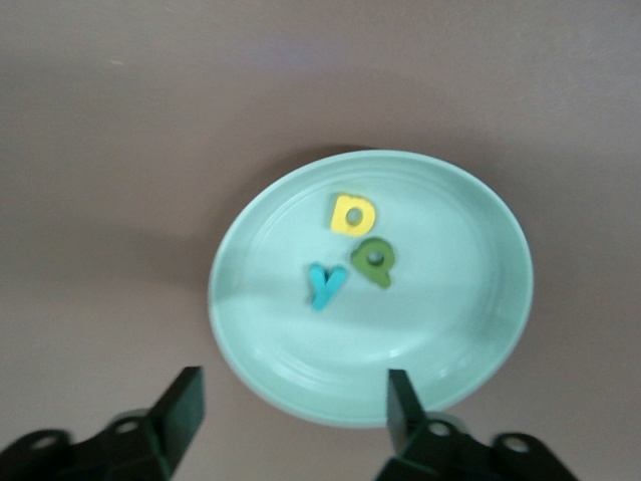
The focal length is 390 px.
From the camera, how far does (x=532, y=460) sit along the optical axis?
0.095m

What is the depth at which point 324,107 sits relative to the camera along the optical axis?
21.8 cm

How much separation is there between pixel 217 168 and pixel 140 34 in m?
0.078

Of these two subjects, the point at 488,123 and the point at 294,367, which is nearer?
the point at 488,123

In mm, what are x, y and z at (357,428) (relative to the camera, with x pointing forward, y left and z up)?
(319, -31, -156)

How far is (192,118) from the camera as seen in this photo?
8.64 inches

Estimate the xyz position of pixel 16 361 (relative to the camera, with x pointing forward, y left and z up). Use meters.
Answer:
(0.288, 0.226, -0.090)

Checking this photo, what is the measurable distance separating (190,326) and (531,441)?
0.231m

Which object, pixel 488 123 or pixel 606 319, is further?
pixel 606 319

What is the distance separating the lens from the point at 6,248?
9.88 inches

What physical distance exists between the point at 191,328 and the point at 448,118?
22.0 cm

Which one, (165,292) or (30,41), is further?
(165,292)

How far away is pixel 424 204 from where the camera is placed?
9.18 inches

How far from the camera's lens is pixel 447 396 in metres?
0.276

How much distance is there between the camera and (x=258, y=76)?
0.693 ft

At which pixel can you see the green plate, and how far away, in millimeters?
[502,302], 253 millimeters

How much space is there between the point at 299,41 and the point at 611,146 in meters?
0.192

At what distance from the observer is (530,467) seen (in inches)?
3.64
